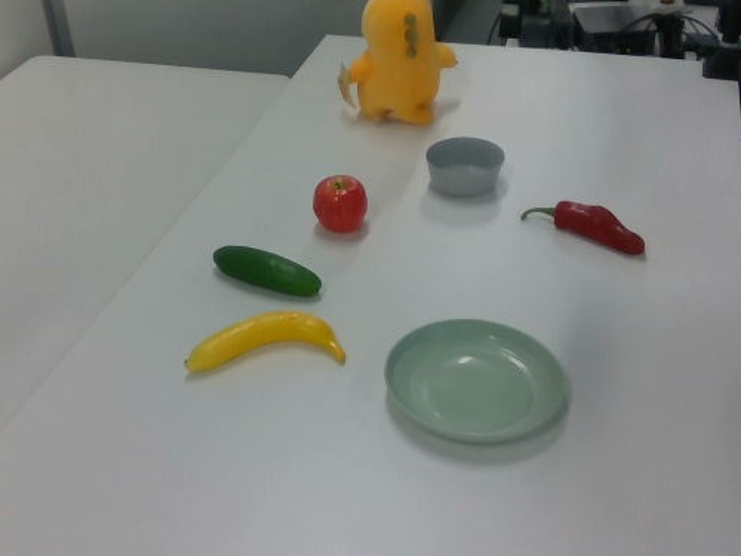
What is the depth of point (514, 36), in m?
0.95
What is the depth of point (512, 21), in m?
0.93
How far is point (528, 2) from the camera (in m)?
1.01
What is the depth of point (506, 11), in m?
0.93
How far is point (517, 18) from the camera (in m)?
0.94
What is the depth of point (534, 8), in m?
1.01
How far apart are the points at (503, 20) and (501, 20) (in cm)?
0.8
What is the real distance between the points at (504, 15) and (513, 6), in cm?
1.3
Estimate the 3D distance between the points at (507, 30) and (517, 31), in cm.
1.2
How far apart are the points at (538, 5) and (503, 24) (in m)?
0.10
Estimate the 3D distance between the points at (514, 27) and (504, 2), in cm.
2.9
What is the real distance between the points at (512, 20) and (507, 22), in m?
0.005
